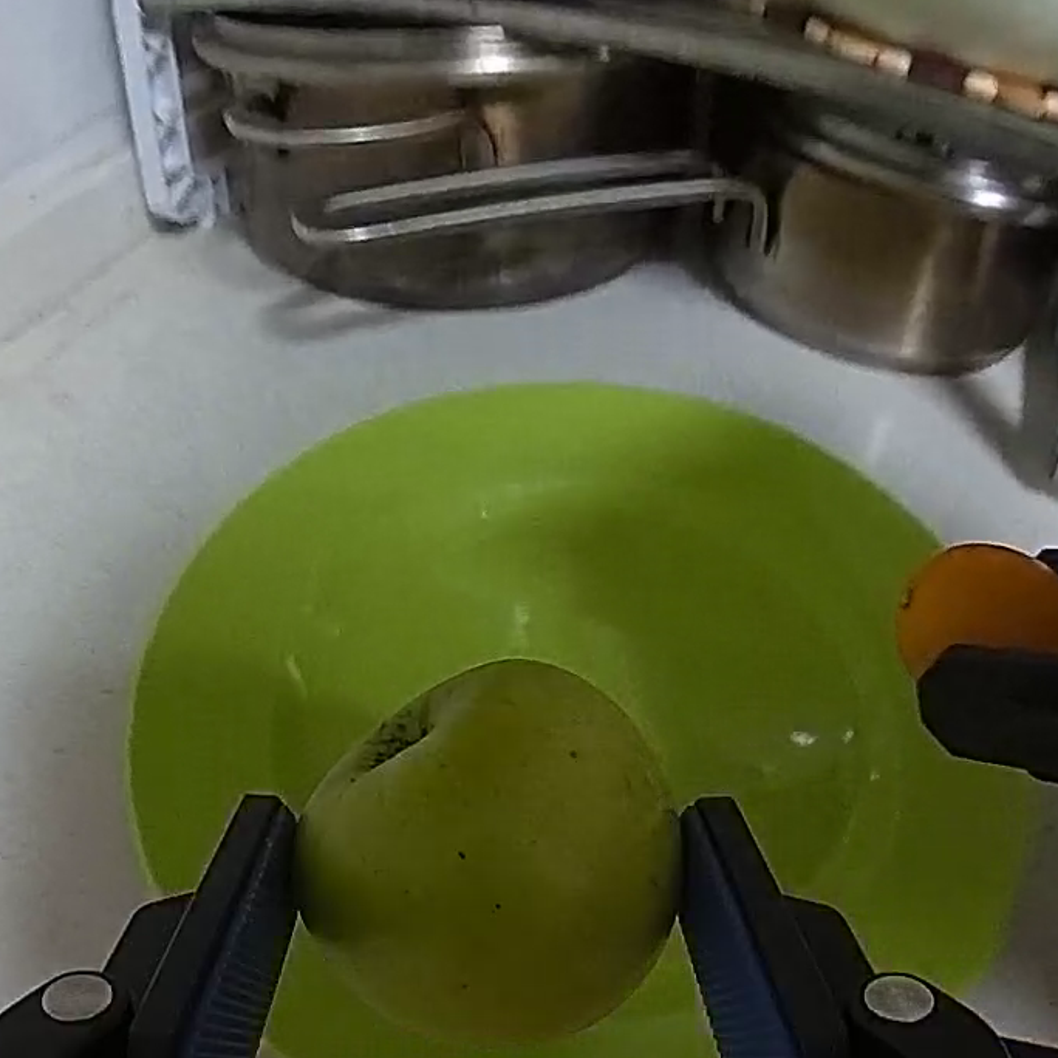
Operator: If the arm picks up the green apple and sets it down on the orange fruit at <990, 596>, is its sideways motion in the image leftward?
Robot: No
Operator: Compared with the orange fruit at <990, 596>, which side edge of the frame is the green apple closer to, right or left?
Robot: Left
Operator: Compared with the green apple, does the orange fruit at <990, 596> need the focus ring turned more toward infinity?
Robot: Yes
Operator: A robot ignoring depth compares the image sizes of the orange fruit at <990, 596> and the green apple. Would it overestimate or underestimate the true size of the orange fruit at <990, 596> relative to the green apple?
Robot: Underestimate
